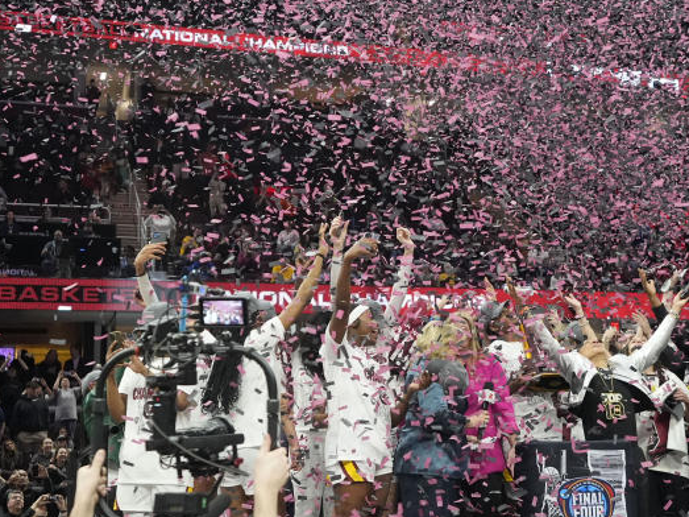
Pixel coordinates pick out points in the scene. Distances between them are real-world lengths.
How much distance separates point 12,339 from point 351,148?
8.51m

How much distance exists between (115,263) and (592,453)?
491 inches

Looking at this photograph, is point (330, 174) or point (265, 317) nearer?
point (265, 317)

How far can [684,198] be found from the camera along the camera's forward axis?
55.6ft

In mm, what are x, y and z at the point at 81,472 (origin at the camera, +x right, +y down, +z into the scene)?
(-684, 558, 3012)

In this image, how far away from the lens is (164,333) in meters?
4.10

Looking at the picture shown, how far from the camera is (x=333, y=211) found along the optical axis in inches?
612

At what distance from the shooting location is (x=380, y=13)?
60.6ft

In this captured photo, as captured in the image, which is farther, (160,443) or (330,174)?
(330,174)

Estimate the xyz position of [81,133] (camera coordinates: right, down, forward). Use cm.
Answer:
(-433, -207, 1878)

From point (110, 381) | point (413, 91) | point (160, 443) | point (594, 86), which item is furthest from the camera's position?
point (413, 91)

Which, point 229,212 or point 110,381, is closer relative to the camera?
point 110,381

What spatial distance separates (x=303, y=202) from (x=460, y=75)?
3.25m

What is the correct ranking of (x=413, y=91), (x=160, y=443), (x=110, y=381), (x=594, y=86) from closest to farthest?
1. (x=160, y=443)
2. (x=110, y=381)
3. (x=594, y=86)
4. (x=413, y=91)

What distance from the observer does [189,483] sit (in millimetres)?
5216

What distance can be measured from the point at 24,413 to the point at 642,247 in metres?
8.70

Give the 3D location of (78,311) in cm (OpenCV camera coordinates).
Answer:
(-409, 81, 1772)

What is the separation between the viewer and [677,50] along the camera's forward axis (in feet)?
63.8

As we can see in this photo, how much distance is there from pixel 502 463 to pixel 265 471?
3.53m

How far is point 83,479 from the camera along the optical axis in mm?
3010

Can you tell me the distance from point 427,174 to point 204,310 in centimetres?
1335

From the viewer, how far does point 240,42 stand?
66.6 ft

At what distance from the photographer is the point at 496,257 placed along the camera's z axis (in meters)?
14.2
